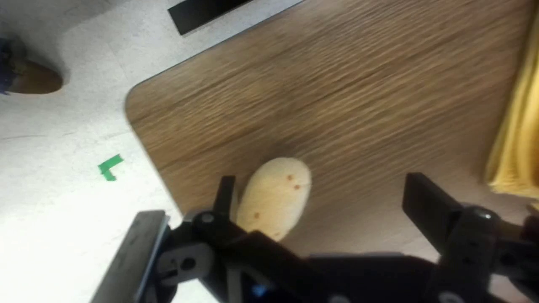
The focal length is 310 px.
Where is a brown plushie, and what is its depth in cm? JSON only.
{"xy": [276, 194], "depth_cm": 20.1}
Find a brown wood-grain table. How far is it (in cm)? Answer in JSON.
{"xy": [336, 92], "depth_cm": 20.7}
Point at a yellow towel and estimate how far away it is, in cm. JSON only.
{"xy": [515, 147], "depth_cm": 21.3}
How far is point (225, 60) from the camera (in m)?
0.195
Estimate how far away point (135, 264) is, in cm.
8.7
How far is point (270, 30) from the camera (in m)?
0.194
